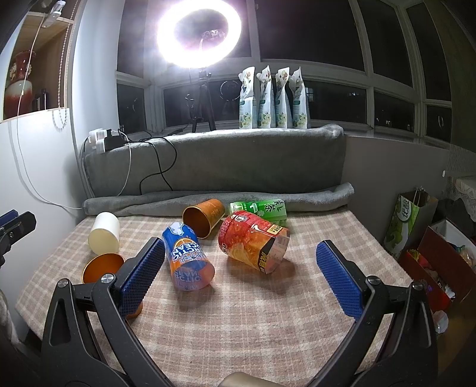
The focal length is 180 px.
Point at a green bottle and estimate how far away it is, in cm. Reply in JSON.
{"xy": [270, 210], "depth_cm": 36.9}
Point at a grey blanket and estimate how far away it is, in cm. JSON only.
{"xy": [166, 203], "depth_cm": 45.5}
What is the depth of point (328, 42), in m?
0.899
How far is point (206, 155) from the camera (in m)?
0.455
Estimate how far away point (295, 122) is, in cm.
59.5
